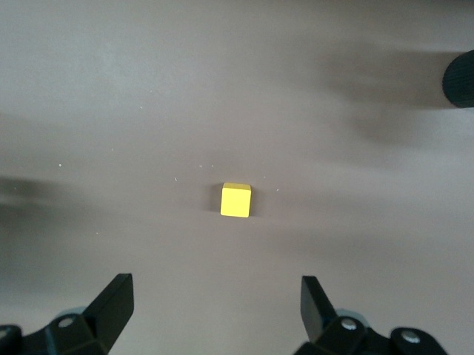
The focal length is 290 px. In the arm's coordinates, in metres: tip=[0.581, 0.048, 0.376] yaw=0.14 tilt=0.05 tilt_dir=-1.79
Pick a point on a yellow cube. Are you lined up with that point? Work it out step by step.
Yellow cube: pixel (236, 200)
Where the gripper would land: (234, 178)
Offset right in the picture ≈ 0.004 m
Offset up in the picture ≈ -0.032 m
Picture right, in the arm's axes = (cos(yaw), sin(yaw)) = (cos(0.14), sin(0.14)) = (0.990, 0.140)
Picture up, in the arm's axes = (-sin(yaw), cos(yaw)) = (-0.140, 0.990)
Move = offset right × picture right + offset up × picture up = 0.004 × (0.990, 0.140) + (-0.032) × (-0.140, 0.990) = (0.008, -0.031) m
Goal = tip + move = (0.581, 0.048) + (0.008, -0.031) = (0.589, 0.017) m
Length of the move = √(0.008² + (-0.031)²) = 0.032 m
Lined up (within 0.02 m)? 0.032 ≥ 0.02, so no
